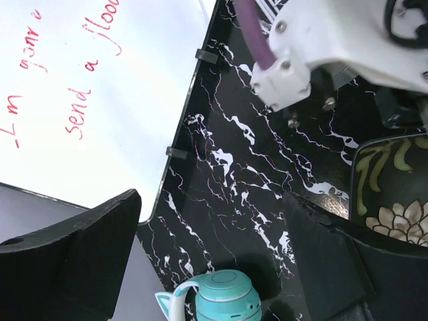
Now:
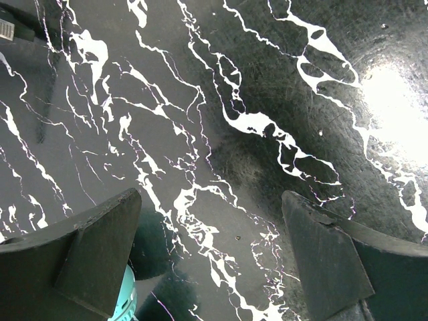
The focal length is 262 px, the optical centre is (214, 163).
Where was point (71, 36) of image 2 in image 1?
[211, 152]
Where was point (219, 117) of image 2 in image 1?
[302, 187]
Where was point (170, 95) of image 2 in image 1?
[271, 177]
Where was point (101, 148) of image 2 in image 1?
[230, 211]
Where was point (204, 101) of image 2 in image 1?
[291, 179]
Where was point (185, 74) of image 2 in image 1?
[279, 166]
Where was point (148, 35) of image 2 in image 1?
[256, 148]
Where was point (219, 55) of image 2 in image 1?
[297, 155]
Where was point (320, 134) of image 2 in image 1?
hidden
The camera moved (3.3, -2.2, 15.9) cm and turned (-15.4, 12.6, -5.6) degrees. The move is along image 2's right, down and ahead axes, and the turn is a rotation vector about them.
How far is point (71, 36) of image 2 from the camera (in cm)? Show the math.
Same point in image 1: (211, 152)
Lens distortion: small
Without the rotation = (211, 152) rotated by (15.4, -12.6, 5.6) degrees = (155, 74)
Parallax in x = 155 − 71 = 84 px
Pixels from centre = 155 − 214 = -59 px
Depth = (focal length × move right − pixels from centre × move ahead) / parallax = (262 × 3.3 − (-59) × 15.9) / 84 = (864.6 − (-938.1)) / 84 = 1802.7 / 84 = 21.5 cm
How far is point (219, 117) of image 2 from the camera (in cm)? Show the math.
Same point in image 1: (302, 187)
Lens distortion: small
Without the rotation = (302, 187) rotated by (15.4, -12.6, 5.6) degrees = (242, 122)
Parallax in x = 242 − 219 = 23 px
Pixels from centre = 242 − 214 = 28 px
Depth = (focal length × move right − pixels from centre × move ahead) / parallax = (262 × 3.3 − 28 × 15.9) / 23 = (864.6 − 445.2) / 23 = 419.4 / 23 = 18.2 cm
